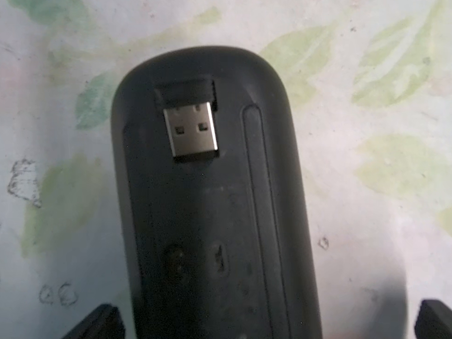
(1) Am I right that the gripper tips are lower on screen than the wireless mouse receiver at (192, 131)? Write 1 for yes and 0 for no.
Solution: 1.
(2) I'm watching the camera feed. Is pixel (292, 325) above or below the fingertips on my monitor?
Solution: In the camera image, pixel (292, 325) is below the fingertips.
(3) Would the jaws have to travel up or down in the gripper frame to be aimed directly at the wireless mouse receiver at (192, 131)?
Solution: Move the gripper up.
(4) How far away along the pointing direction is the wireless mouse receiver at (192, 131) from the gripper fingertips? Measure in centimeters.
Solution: Around 1.0 centimeters forward.
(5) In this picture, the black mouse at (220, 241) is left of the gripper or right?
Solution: I'd say left.
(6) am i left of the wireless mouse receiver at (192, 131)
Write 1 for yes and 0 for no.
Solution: 0
